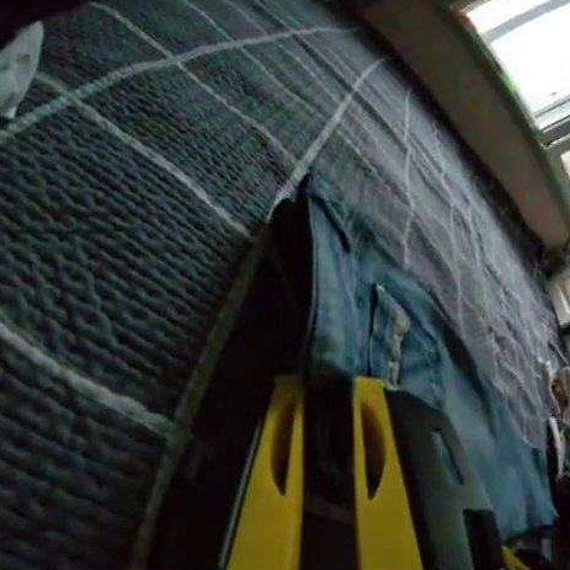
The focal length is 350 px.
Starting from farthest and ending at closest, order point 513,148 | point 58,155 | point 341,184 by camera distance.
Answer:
1. point 513,148
2. point 341,184
3. point 58,155

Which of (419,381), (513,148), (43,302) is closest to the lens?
(43,302)

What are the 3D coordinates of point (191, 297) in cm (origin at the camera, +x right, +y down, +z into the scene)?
(-7.4, 0.8, 27.5)

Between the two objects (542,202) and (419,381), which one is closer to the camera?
(419,381)

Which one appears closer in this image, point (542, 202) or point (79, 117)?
point (79, 117)

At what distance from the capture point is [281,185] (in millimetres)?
459

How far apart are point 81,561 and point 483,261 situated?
1.440m

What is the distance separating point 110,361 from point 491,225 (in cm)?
207.3

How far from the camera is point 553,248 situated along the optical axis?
267.5 cm

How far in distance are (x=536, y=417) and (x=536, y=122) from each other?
2.545 m

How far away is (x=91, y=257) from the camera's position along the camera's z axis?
235 millimetres

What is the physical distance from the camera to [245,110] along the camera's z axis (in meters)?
0.499

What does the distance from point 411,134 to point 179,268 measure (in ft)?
4.130

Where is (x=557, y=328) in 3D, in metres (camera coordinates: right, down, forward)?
(2.027, 0.205, 2.107)

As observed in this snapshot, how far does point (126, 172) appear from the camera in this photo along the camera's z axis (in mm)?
295

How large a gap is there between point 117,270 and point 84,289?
0.031m

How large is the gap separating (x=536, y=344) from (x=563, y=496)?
2.838ft

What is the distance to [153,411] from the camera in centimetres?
20.7

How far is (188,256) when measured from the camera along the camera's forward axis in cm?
29.5

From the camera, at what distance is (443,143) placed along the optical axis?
5.887 feet

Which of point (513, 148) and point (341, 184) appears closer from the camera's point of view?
point (341, 184)

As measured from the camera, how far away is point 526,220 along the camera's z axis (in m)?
2.637

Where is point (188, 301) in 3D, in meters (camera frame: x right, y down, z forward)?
(-0.075, 0.010, 0.271)
